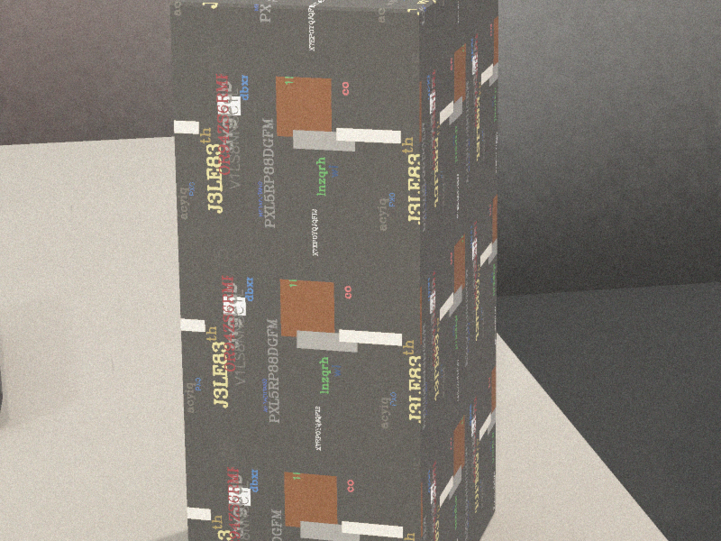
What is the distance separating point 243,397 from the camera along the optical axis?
58.7cm

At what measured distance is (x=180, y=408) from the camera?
30.79 inches

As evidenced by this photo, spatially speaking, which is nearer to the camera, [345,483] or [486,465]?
[345,483]

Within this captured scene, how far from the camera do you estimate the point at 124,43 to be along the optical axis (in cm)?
345.2

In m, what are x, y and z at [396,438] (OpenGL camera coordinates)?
(0.009, -0.043, -0.579)

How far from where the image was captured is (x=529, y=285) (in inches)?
145.08

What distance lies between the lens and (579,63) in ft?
11.803

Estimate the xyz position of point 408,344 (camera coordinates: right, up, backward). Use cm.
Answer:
(1.2, -1.9, -57.1)

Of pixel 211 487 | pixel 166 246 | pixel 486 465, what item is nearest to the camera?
pixel 211 487

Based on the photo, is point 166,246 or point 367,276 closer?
point 367,276

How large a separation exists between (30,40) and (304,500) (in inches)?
114.37

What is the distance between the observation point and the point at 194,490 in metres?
0.598

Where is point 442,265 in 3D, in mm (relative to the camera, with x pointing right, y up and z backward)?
(22, 1, -590)

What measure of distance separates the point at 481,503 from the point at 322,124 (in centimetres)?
15.5

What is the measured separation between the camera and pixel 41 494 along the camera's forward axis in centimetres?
70.6

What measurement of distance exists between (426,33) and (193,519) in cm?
14.7

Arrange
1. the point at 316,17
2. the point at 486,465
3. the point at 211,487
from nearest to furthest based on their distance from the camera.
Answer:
the point at 316,17 < the point at 211,487 < the point at 486,465

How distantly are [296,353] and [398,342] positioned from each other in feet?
0.091

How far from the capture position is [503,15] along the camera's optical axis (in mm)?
3553

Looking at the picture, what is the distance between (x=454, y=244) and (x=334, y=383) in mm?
54

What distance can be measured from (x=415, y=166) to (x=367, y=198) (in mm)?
16

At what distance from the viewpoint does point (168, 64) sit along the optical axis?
347.3 centimetres
